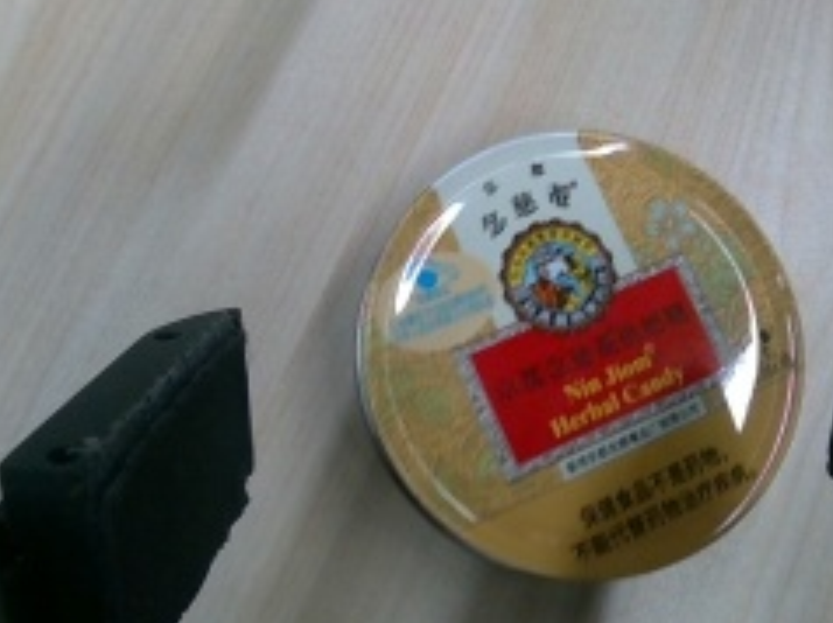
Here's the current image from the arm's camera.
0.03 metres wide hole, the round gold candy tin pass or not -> no
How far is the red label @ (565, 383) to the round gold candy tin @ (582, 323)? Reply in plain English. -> Straight-line distance, the red label @ (565, 383) to the round gold candy tin @ (582, 323): 0.010 metres.
